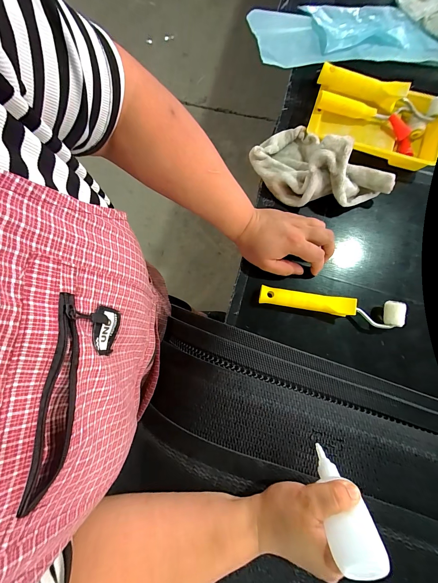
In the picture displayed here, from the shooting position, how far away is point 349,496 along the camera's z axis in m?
0.26

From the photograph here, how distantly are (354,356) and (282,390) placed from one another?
121mm

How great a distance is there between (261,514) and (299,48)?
0.68 metres

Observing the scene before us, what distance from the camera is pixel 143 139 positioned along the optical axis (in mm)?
265

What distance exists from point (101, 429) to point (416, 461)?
14.98 inches

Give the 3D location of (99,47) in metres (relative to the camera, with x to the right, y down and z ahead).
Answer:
(-0.100, -0.205, 0.217)

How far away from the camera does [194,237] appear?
133.0 cm

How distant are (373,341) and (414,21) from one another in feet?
1.83

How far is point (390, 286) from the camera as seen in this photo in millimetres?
398

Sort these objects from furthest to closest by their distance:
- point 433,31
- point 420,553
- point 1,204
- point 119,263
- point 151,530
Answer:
point 433,31
point 420,553
point 151,530
point 119,263
point 1,204

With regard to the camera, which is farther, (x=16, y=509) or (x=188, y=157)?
(x=188, y=157)

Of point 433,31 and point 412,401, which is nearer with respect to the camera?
point 412,401

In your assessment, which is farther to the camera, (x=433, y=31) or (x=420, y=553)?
(x=433, y=31)

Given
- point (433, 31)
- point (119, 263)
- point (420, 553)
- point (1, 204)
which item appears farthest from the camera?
point (433, 31)

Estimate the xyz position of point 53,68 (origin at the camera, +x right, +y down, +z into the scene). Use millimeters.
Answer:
(-118, -159, 184)

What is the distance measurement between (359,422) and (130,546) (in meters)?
0.30

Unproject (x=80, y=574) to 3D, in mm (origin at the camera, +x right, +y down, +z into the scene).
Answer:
(-126, 257, 235)

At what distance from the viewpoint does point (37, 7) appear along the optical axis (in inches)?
6.77

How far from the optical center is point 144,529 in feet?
0.86

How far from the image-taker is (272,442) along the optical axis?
13.20 inches

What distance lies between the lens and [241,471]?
324mm

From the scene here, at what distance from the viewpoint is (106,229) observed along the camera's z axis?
0.21 metres

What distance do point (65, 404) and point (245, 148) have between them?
4.779 ft
